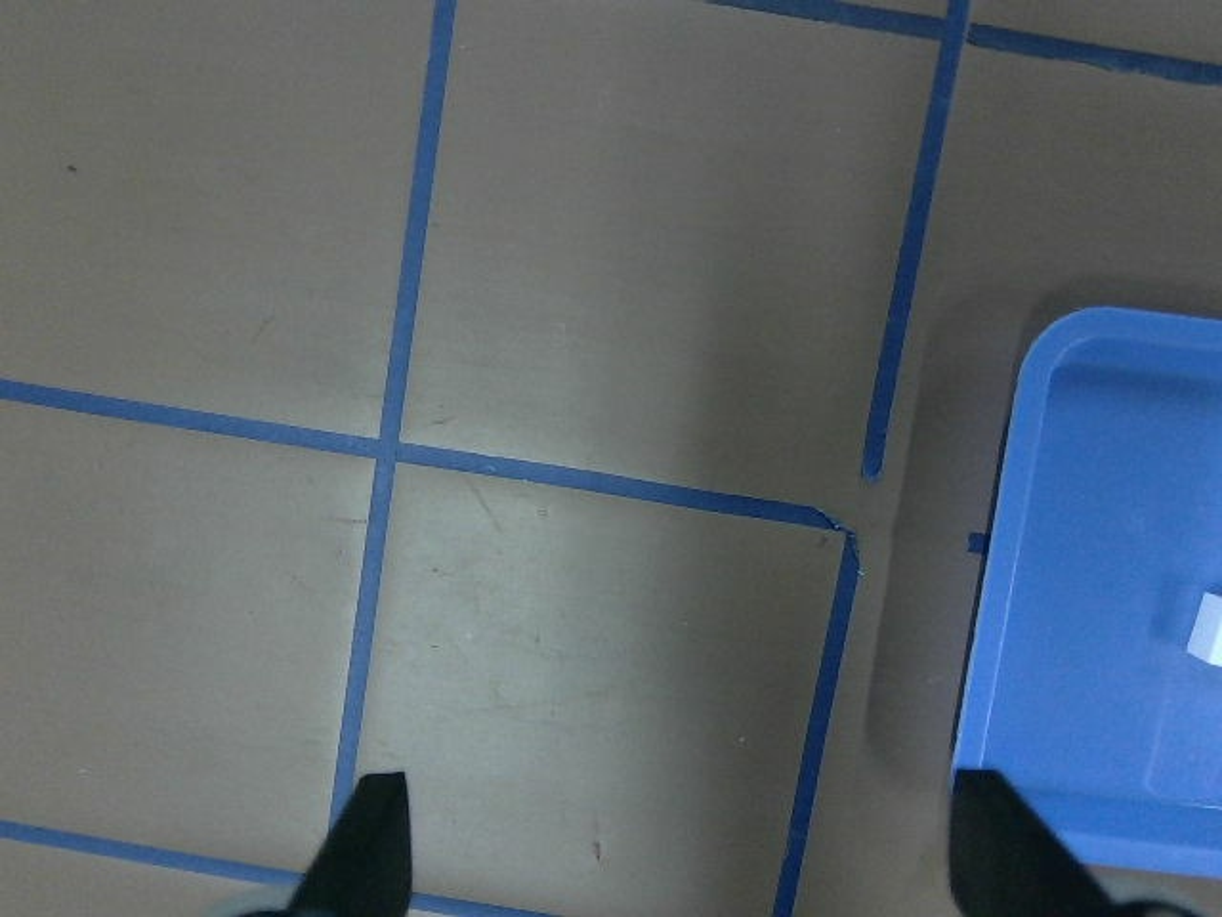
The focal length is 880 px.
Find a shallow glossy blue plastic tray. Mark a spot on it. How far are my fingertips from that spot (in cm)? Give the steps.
Where the fingertips would meet: at (684, 779), depth ≈ 16.0 cm
Shallow glossy blue plastic tray: at (1089, 702), depth ≈ 45.0 cm
Ahead = object depth - fingertip depth = 45.0 - 16.0 = 29.0 cm
Right of the fingertips ≈ 22.8 cm
Down from the fingertips ≈ 6.7 cm
Distance = √(ahead² + right² + down²) = √(29.0² + 22.8² + 6.7²) = 37.5 cm
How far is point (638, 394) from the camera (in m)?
0.442
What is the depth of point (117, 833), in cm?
47.6
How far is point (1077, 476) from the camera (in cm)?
43.8
